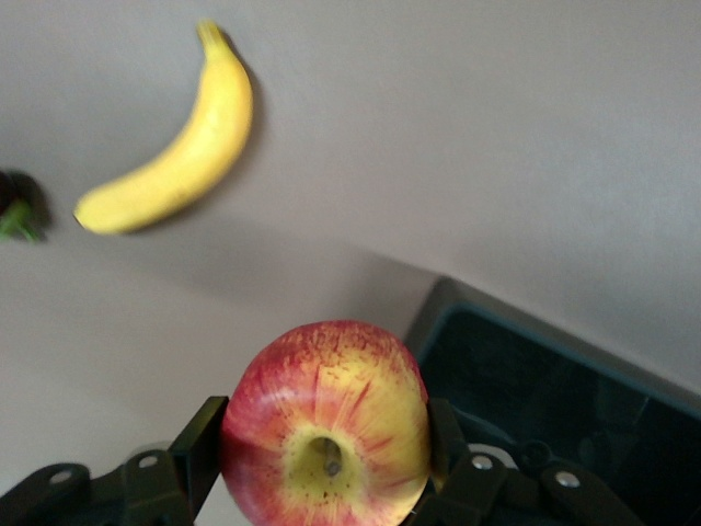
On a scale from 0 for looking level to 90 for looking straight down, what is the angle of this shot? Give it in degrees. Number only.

76

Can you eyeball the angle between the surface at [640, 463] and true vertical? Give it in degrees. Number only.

89

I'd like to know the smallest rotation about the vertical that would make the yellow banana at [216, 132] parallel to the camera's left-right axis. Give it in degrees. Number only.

52

